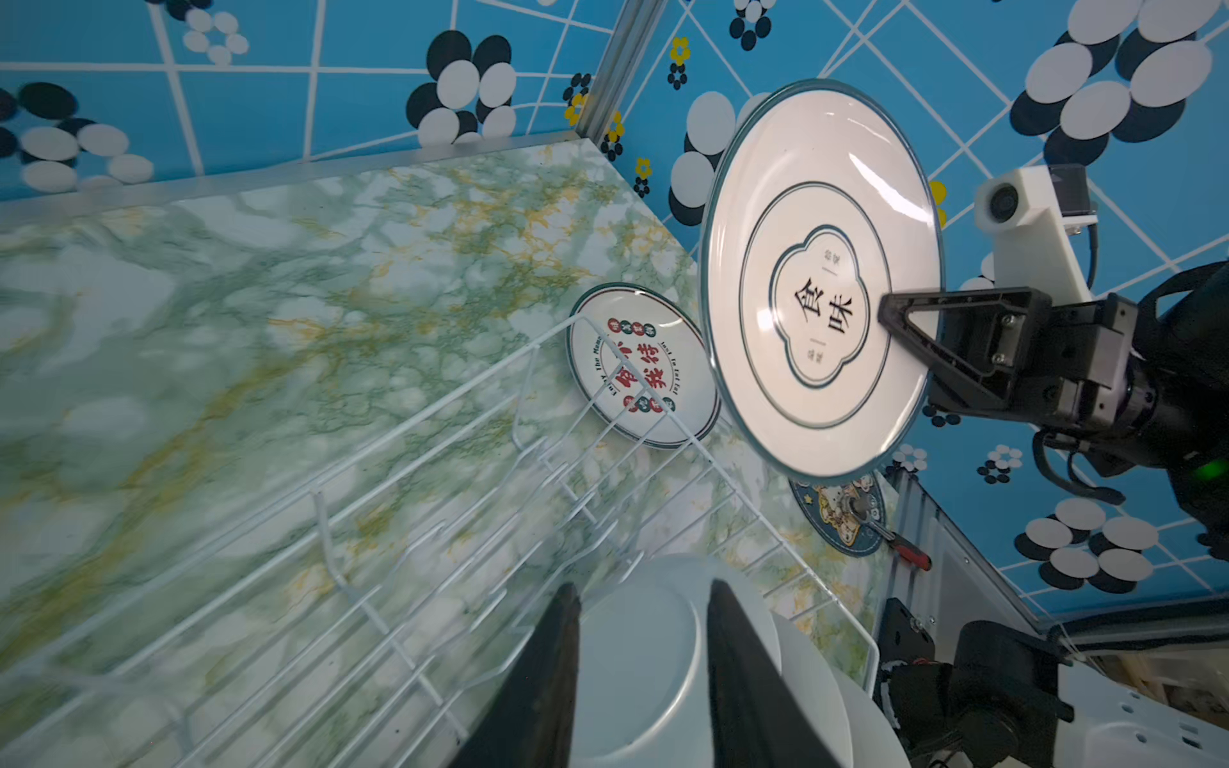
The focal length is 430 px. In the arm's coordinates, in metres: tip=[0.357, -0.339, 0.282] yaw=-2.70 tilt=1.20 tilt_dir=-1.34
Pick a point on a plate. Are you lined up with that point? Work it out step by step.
Plate: at (637, 318)
Spot straight below the gripper: (439, 687)
Gap right in the picture ≈ 0.133 m
Gap up in the picture ≈ 0.343 m
Picture right, in the arm's axes = (cos(yaw), sin(yaw)) = (cos(-2.70), sin(-2.70)) = (-0.904, -0.427)
Picture up, in the arm's axes = (-sin(yaw), cos(yaw)) = (0.427, -0.904)
Move = gap right × picture right + gap up × picture up = 0.133 × (-0.904, -0.427) + 0.343 × (0.427, -0.904) = (0.026, -0.367) m
Target = tip + move = (0.357, -0.339) + (0.026, -0.367) = (0.383, -0.706) m
Length of the move = √(0.026² + (-0.367)²) = 0.368 m
Lined up (within 0.02 m)? 0.368 ≥ 0.02, so no
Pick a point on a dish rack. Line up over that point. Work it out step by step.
Dish rack: at (352, 612)
Spot straight below the gripper: (439, 687)
Gap right in the picture ≈ -0.061 m
Gap up in the picture ≈ 0.034 m
Picture right, in the arm's axes = (cos(yaw), sin(yaw)) = (cos(-2.70), sin(-2.70)) = (-0.904, -0.427)
Picture up, in the arm's axes = (-sin(yaw), cos(yaw)) = (0.427, -0.904)
Move = gap right × picture right + gap up × picture up = -0.061 × (-0.904, -0.427) + 0.034 × (0.427, -0.904) = (0.070, -0.005) m
Target = tip + move = (0.357, -0.339) + (0.070, -0.005) = (0.427, -0.344) m
Length of the move = √(0.070² + (-0.005)²) = 0.070 m
Lined up before moving (within 0.02 m)? 0.070 ≥ 0.02, so no
